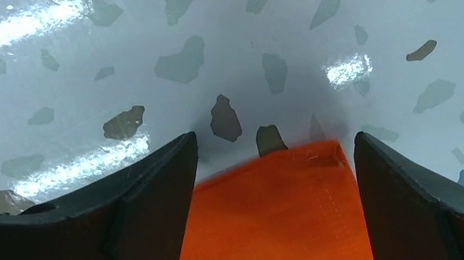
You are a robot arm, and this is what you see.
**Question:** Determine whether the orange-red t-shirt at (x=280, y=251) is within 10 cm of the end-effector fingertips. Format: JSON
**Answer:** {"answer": true}

